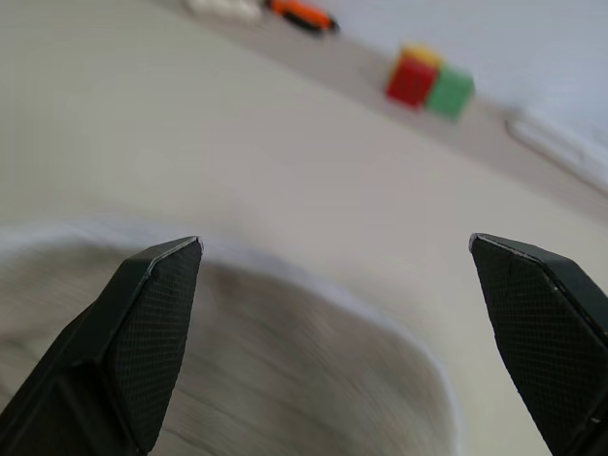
Measured from the camera, the point at (345, 380) is 14.2 centimeters away.
The point at (284, 390) has a depth from the camera of 13.6 centimeters.
The estimated depth of the point at (140, 362) from the camera is 6.5 centimeters.
The depth of the point at (231, 377) minus the depth of the point at (528, 369) comes out to 5.9 centimeters.
Looking through the camera, the point at (169, 376) is about 7.8 centimeters away.
The straight-line distance between the point at (551, 317) and the point at (345, 380) is 8.8 centimeters.
Along the camera's viewing axis, the point at (551, 317) is 6.9 centimeters out.
